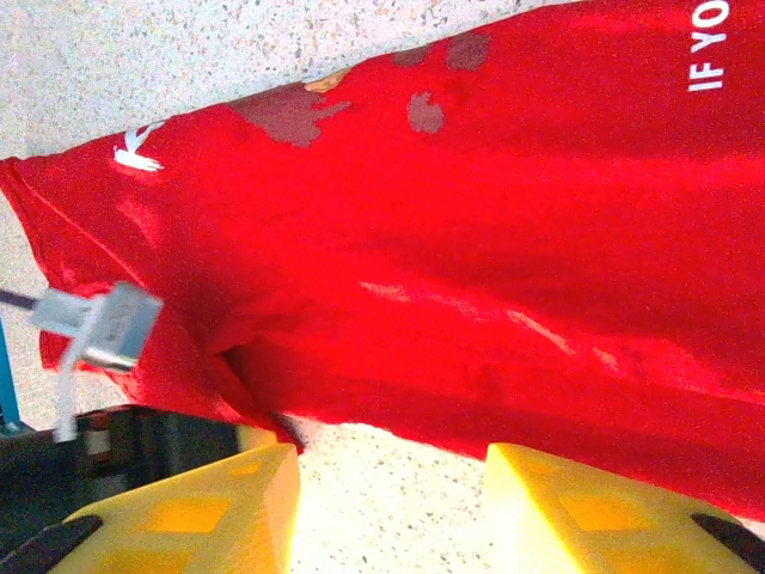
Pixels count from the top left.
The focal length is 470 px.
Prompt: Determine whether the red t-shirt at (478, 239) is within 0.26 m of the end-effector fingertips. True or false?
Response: True.

